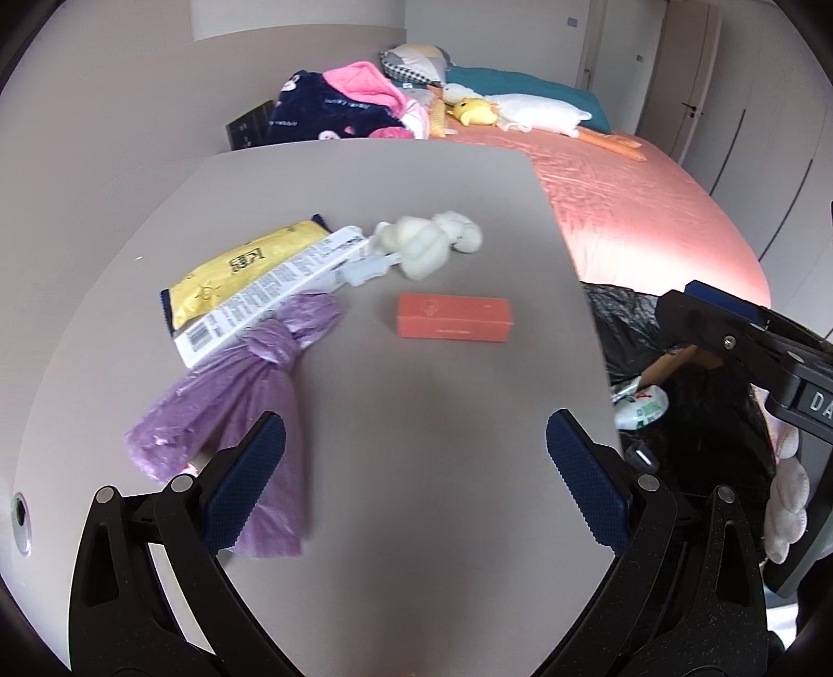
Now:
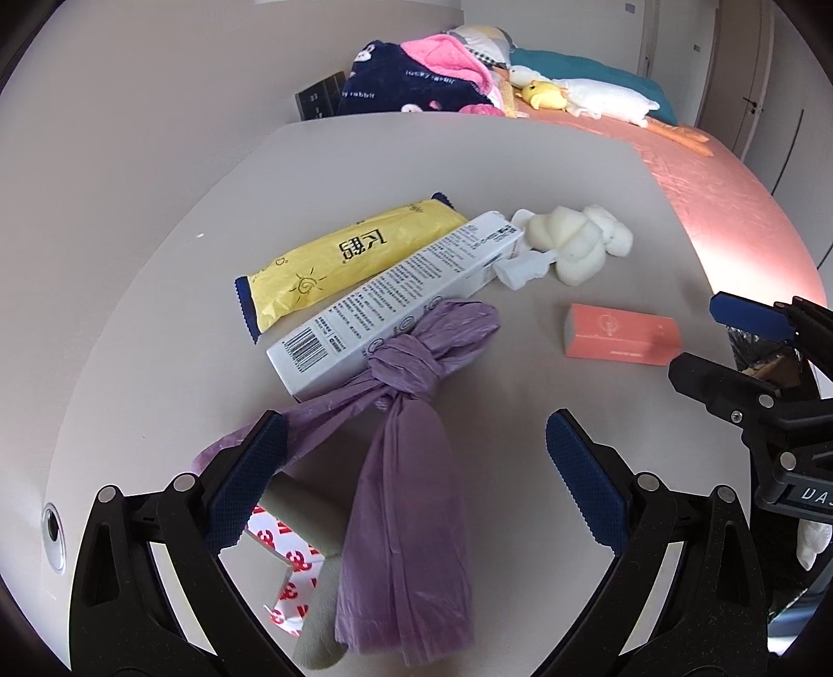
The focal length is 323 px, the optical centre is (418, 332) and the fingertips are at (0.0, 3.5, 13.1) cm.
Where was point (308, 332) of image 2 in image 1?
[202, 325]
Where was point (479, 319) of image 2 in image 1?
[325, 307]
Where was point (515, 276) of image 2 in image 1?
[355, 275]
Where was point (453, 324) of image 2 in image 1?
[307, 312]
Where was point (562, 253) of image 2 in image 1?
[404, 254]
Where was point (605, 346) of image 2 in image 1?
[430, 325]
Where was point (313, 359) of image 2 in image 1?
[203, 342]
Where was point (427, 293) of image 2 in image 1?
[283, 292]
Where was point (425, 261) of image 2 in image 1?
[286, 269]
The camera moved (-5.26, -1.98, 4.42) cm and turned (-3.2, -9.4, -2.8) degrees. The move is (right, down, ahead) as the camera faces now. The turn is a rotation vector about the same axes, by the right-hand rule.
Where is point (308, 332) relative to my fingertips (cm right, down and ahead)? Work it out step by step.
Match in image 1: (202, 325)
Lens distortion: too large to triangulate
Depth ≈ 13.5 cm
Right of the camera ≈ -4.8 cm
Down from the camera ≈ 0.0 cm
From the fingertips = (right, down, depth) - fingertips = (-4.8, 0.0, 13.5) - (0.0, 3.5, 13.1) = (-4.8, -3.5, 0.4) cm
If I closed now, would that point be between the fingertips? no
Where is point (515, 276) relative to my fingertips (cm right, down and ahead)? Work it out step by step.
Match in image 1: (355, 275)
Lens distortion: small
With the camera's turn undone = (355, 275) rotated by (3.2, 9.4, 2.8) degrees = (412, 256)
Shift in x = 412 - 515 = -103 px
Pixels from centre = 412 - 418 = -6 px
Depth = (focal length · move right - pixels from centre · move ahead) / shift = (323 · (-5.26) - (-6) · 4.42) / (-103) = (-1698.98 - (-26.52)) / (-103) = -1672.46 / (-103) = 16.2 cm
Right of the camera ≈ 5.1 cm
Down from the camera ≈ -3.0 cm
From the fingertips = (right, down, depth) - fingertips = (5.1, -3.0, 16.2) - (0.0, 3.5, 13.1) = (5.1, -6.5, 3.1) cm
If I closed now, would that point be between the fingertips? no
